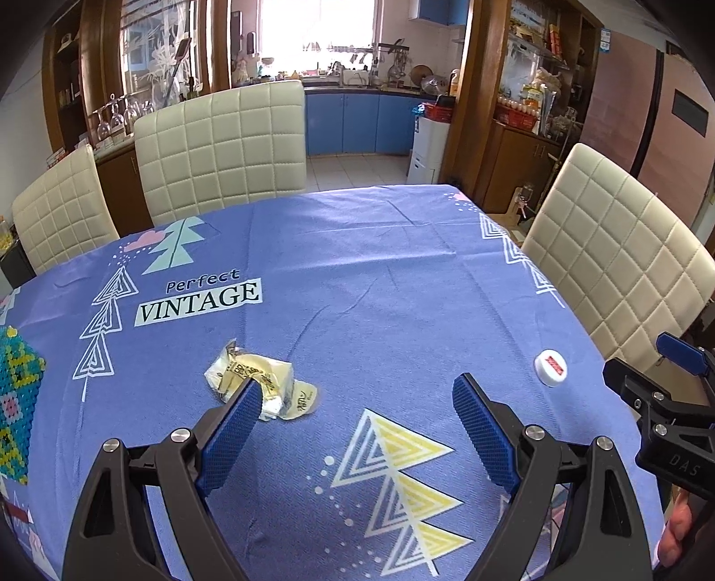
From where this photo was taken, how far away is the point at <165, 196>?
47.8 centimeters
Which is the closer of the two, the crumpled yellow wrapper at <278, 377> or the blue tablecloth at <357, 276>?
the crumpled yellow wrapper
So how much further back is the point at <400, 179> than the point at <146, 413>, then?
216.4 centimeters
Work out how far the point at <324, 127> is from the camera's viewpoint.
240.3 centimeters
